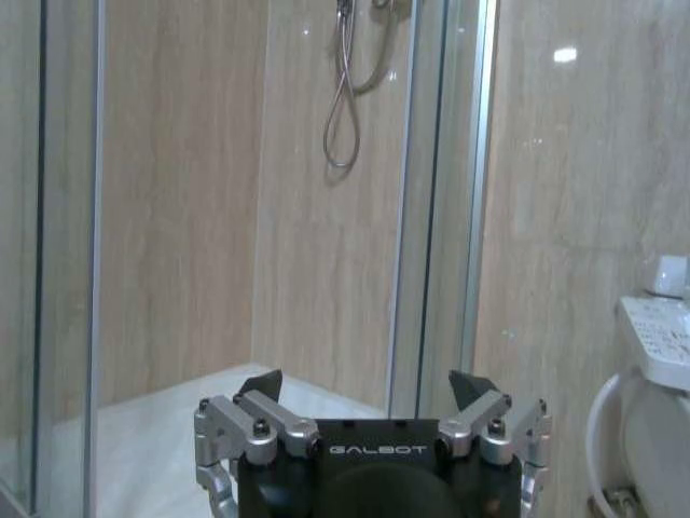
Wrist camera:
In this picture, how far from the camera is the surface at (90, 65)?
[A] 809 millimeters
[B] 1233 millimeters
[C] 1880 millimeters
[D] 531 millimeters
D
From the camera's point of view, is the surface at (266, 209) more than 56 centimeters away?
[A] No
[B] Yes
B
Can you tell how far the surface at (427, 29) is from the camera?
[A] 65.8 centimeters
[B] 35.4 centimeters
A
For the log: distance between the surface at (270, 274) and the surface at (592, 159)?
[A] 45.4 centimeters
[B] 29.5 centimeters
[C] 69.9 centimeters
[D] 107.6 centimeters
D
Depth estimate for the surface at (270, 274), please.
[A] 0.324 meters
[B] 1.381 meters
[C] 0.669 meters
B
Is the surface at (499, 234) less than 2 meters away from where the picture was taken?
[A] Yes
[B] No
A
